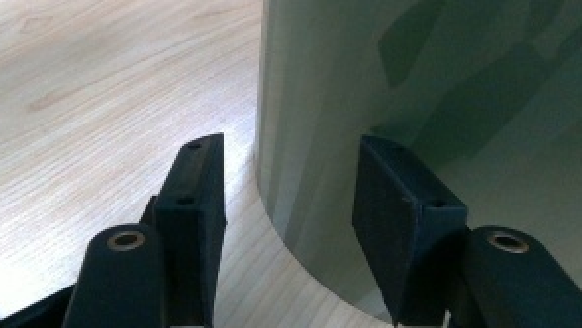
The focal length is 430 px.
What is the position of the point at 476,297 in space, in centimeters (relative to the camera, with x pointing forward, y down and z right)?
(6.9, 2.1, 2.8)

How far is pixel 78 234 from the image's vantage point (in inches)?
6.88

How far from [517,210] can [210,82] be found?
179 millimetres

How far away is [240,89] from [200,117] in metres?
0.030

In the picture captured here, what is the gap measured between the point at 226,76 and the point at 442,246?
188 millimetres

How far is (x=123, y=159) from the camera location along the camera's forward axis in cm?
20.0

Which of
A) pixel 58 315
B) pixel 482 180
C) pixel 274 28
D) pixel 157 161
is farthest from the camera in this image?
pixel 157 161

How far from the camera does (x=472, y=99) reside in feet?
0.325

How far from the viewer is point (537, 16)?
8.2 centimetres

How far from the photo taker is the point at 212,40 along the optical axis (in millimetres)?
258

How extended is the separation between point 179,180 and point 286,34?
0.058 metres

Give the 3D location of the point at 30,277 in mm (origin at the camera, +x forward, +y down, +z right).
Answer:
(161, 45, -103)

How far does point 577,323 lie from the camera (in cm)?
5.7

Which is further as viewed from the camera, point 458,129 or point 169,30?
point 169,30

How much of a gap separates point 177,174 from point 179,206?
14mm

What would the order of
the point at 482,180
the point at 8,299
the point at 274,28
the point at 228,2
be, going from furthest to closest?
the point at 228,2, the point at 8,299, the point at 274,28, the point at 482,180

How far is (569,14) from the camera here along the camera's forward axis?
79 mm

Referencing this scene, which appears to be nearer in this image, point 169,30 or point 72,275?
point 72,275

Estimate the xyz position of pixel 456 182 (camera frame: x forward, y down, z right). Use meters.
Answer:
(0.098, 0.004, 0.036)

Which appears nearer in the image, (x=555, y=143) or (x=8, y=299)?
(x=555, y=143)

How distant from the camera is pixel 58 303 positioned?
0.067 m

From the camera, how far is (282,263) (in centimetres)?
18.6

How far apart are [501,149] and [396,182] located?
36 millimetres
